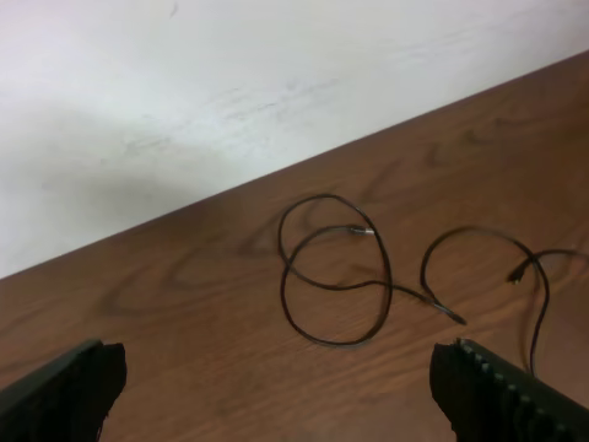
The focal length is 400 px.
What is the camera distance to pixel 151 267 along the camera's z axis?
54.0 cm

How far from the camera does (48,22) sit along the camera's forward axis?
0.31 m

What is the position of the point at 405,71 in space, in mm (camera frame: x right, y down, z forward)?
(163, -220, 592)

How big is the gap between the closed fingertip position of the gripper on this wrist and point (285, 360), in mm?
414

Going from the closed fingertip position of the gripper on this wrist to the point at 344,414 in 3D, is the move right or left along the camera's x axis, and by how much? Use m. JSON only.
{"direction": "right", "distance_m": 0.061}

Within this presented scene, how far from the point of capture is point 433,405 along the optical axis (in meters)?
0.47

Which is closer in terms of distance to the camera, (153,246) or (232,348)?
(232,348)

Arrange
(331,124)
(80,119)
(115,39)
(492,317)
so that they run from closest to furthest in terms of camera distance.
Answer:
1. (115,39)
2. (80,119)
3. (492,317)
4. (331,124)

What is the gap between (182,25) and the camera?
36.8cm

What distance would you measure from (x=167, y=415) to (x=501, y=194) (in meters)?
0.57

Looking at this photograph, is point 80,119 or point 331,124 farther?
point 331,124

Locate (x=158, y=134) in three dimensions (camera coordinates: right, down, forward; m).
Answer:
(-0.158, -0.101, 0.458)

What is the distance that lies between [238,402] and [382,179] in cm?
38.4

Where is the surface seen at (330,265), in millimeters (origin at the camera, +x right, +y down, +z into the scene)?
(49, 62, 554)

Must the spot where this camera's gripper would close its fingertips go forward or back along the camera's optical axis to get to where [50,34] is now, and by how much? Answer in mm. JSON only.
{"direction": "forward", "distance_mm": 224}

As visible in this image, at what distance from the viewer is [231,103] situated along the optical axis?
0.48 meters

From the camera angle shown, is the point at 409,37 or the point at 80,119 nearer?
the point at 80,119

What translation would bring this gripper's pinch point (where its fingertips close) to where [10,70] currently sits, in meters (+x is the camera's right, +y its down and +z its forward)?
(-0.235, -0.161, 0.229)

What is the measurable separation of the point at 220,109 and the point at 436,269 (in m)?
0.36

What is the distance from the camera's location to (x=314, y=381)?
475mm

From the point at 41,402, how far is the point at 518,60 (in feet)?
2.81

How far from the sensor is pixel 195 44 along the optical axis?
0.39 m

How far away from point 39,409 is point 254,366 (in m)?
0.44

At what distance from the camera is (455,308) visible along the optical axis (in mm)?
530

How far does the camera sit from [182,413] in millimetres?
449

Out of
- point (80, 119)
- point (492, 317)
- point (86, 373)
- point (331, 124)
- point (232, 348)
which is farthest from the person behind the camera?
point (331, 124)

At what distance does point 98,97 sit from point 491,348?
53.6cm
